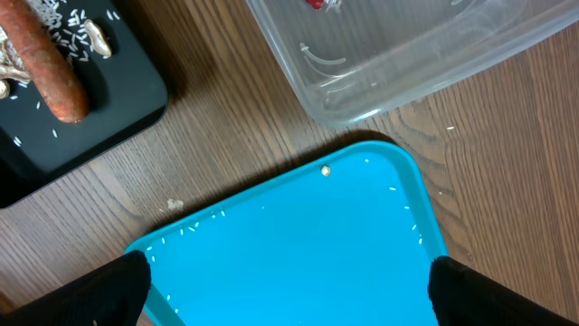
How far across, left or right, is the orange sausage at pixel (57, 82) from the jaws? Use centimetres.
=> Left 17.3 cm
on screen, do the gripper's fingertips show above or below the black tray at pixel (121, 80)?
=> Below
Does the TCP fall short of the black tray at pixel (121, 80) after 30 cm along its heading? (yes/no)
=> No
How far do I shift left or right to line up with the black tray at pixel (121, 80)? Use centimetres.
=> Left 13.9 cm
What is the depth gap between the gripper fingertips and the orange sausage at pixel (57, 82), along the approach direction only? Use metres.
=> 0.148 m
